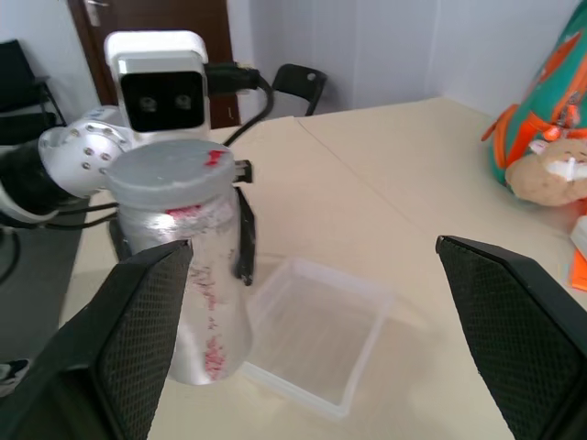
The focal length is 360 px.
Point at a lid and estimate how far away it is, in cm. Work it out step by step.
Position in the image: (168, 174)
Edge pixels: (107, 181), (234, 167)
Apparent size = √((234 − 107)² + (181 − 167)²) = 128 px
True size ≈ 5.2 cm
Depth = focal length × true size ÷ apparent size = 360 × 5.2 ÷ 128 = 14.6 cm
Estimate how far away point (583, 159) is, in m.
0.402
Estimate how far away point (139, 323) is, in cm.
6.9
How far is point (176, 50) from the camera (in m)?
0.183
